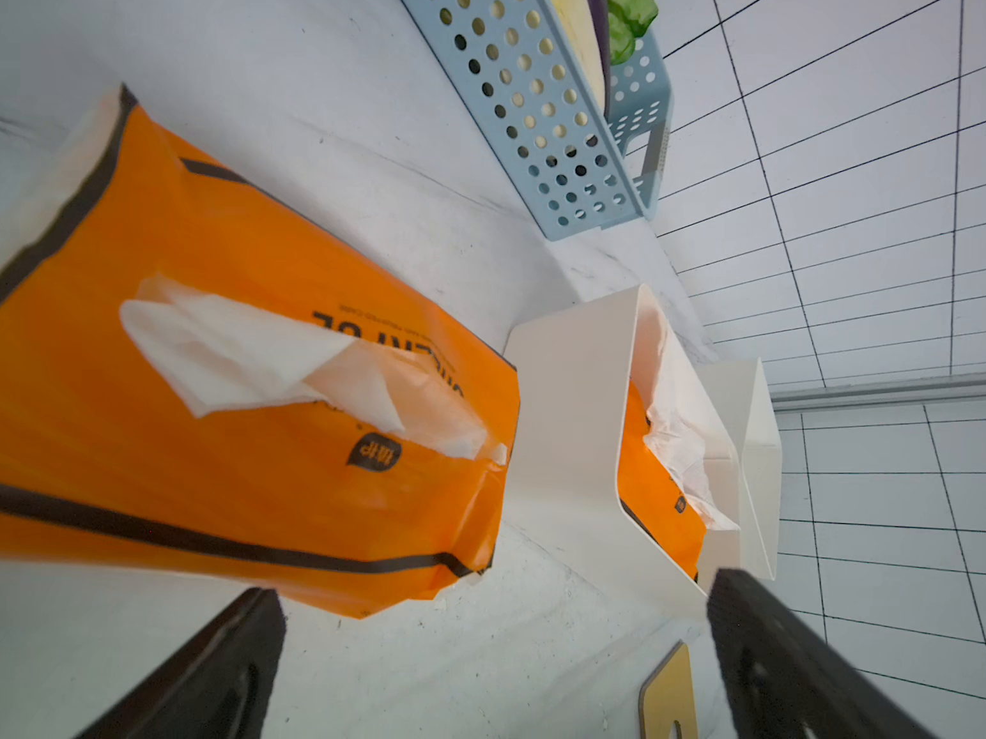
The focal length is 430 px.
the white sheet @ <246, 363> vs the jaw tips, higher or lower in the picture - higher
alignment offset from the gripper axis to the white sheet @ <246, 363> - left by 4.7 centimeters, then up by 4.6 centimeters
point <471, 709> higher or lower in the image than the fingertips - lower
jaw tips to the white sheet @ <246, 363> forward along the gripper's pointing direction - 1.8 centimeters
